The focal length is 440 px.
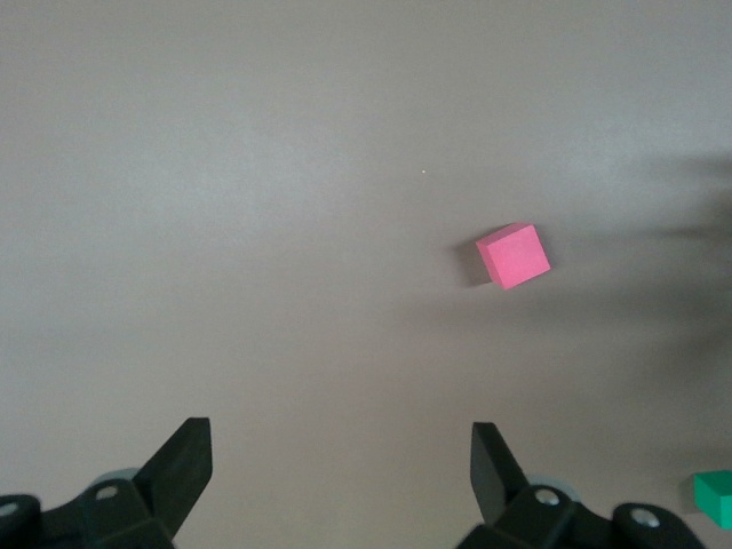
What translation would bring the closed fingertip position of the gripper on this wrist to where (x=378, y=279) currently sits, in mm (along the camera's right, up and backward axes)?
(22, 62, -428)

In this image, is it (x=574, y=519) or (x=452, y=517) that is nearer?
(x=574, y=519)

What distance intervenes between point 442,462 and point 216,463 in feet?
1.076

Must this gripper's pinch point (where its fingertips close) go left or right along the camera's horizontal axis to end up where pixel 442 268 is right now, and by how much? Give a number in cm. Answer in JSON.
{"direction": "right", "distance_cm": 10.6}

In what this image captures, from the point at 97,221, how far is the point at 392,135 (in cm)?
40.8

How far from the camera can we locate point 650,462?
626mm

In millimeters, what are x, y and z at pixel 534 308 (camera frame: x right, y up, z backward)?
(221, -39, -593)

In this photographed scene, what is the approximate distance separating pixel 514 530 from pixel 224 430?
61.8cm

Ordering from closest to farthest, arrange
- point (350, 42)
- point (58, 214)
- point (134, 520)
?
point (134, 520), point (350, 42), point (58, 214)

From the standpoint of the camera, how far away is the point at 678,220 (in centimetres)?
56.9

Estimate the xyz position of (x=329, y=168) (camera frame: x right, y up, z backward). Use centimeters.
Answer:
(-5.1, 14.2, -57.0)

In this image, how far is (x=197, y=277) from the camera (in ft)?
1.962

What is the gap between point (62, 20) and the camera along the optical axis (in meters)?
0.547

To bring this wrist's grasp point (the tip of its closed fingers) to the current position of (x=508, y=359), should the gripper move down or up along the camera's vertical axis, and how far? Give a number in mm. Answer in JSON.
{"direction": "down", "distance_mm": 48}

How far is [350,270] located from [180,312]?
0.796 ft

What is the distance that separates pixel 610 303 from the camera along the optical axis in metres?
0.590

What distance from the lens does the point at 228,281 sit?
1.962 ft

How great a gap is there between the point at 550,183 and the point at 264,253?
38.3 centimetres

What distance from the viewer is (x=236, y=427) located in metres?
0.634

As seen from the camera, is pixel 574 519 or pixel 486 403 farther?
pixel 486 403

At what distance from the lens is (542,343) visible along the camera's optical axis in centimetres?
60.1

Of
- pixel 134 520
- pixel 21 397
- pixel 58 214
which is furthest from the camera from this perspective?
pixel 21 397

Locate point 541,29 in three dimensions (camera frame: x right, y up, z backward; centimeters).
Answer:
(21.0, 30.5, -53.5)

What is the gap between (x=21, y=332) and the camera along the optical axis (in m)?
0.618

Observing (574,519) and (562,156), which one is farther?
(562,156)

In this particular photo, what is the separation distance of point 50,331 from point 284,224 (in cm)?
36.6

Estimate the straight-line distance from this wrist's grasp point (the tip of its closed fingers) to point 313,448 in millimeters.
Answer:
510
